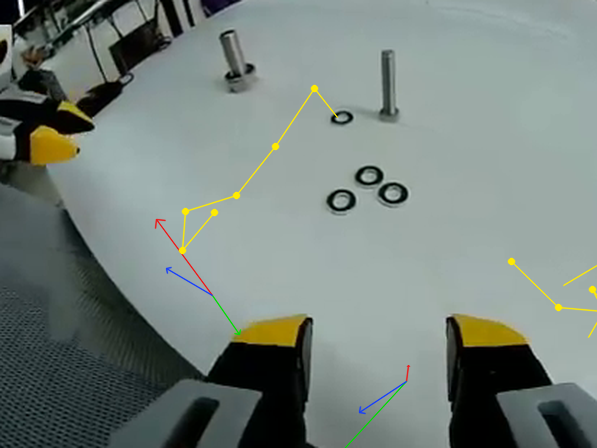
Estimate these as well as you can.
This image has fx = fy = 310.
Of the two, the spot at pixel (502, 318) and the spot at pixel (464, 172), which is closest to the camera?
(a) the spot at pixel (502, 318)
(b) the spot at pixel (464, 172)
a
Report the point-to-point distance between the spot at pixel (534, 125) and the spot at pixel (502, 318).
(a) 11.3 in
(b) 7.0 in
b
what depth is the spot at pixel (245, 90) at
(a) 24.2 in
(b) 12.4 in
b
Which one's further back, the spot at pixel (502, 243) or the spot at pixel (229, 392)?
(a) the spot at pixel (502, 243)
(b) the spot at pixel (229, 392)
a
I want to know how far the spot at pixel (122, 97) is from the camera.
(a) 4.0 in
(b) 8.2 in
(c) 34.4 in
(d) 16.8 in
d
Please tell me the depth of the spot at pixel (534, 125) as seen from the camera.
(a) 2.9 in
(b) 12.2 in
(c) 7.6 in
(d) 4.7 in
c
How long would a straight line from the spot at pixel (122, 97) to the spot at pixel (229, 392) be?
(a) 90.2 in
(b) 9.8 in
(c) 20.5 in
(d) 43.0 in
c
